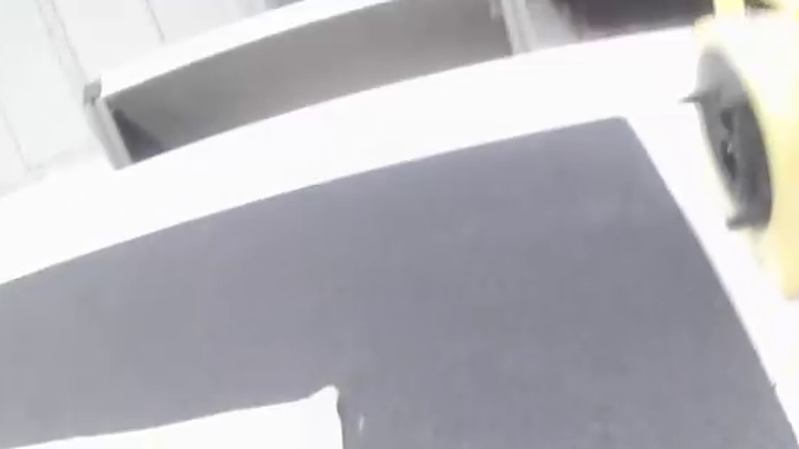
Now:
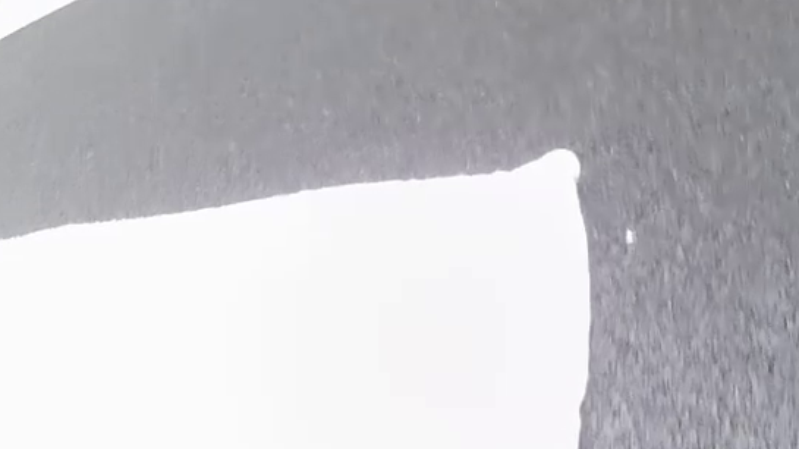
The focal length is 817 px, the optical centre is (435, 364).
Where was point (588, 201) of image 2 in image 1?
[344, 412]
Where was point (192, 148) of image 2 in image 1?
[138, 395]
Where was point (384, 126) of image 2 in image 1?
[244, 380]
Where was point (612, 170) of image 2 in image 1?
[354, 393]
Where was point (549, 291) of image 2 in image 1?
out of view
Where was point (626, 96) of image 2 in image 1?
[364, 352]
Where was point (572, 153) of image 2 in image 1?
[335, 388]
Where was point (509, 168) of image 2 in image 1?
[306, 397]
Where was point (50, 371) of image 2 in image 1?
out of view
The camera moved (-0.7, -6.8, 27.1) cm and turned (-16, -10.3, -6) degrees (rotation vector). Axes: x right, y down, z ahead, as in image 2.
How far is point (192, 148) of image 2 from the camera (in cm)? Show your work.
Same point in image 1: (138, 395)
Lens distortion: too large to triangulate
Depth by eye ≈ 33.2 cm
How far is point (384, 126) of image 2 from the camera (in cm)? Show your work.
Same point in image 1: (244, 380)
Lens distortion: too large to triangulate
Depth by eye ≈ 29.4 cm
